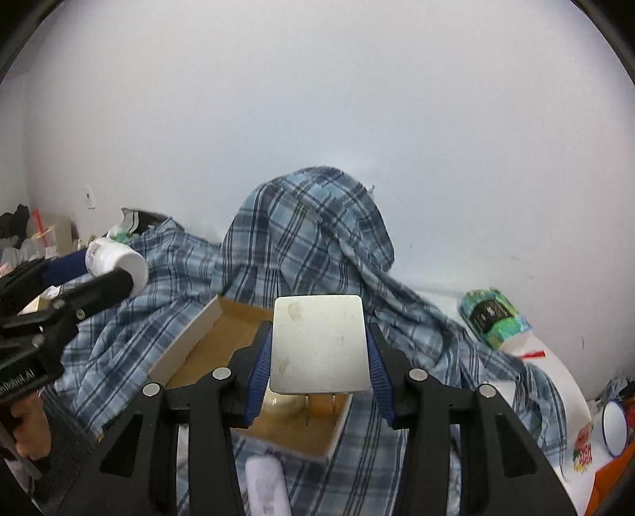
How far is pixel (269, 472) from where the picture was taken?
Answer: 0.177 metres.
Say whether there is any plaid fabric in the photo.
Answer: Yes, there is
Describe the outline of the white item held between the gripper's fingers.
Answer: A square with rounded corners
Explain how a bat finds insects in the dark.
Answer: It makes high-pitched calls and listens for the echoes.
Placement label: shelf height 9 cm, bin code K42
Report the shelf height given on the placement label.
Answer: 9 cm
I'd like the distance from the camera to the white plug block at (318, 341).
Answer: 0.109 metres.
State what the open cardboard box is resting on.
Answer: The cardboard box is resting on the checked cloth.
Give me the range from the camera to pixel (435, 110).
Answer: 0.320 metres.
Estimate how far from the lens pixel (501, 318) is.
Answer: 0.327 metres.
